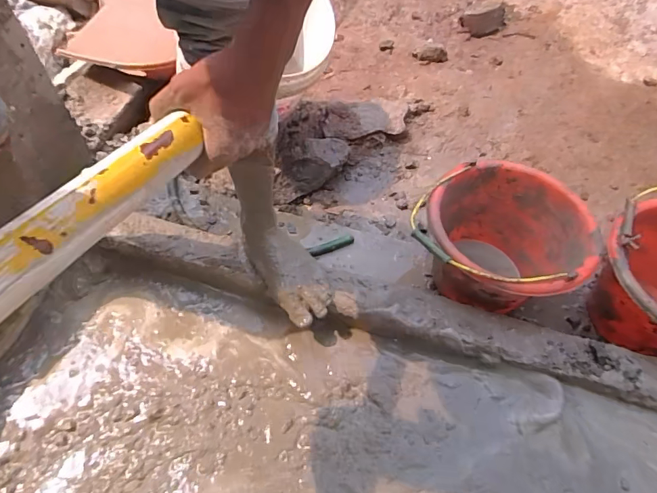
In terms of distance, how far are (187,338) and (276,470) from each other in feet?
0.81

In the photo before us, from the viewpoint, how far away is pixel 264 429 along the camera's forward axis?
2.054 ft

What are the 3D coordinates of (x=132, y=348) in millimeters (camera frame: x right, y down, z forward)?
(-313, 162, 677)

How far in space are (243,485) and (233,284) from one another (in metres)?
0.30

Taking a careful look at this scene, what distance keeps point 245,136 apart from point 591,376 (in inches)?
24.10

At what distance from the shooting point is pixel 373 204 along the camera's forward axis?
3.306 ft

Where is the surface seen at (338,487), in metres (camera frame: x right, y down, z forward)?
(0.014, 0.333, 0.586)

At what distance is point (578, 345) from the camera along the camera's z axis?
0.67m

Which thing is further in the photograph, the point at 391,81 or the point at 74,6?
the point at 74,6

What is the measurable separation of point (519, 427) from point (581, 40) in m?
1.12

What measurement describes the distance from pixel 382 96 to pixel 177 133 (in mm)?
869

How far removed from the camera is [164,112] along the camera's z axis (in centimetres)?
36.0

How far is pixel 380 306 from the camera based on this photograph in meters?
0.68

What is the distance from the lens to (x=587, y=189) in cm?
101.1

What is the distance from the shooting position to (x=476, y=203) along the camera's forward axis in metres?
0.85

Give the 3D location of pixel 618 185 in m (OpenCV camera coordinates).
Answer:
(0.675, -0.142, 0.980)

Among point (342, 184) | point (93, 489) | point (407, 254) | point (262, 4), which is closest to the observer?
point (262, 4)

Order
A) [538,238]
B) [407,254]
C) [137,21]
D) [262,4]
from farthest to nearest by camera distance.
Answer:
[137,21] > [407,254] > [538,238] > [262,4]

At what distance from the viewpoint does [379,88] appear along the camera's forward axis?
1.15 meters

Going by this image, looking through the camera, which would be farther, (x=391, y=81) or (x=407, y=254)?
(x=391, y=81)

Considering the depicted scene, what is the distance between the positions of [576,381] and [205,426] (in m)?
0.56

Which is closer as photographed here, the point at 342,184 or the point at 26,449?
the point at 26,449

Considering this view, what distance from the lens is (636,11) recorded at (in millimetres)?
1243
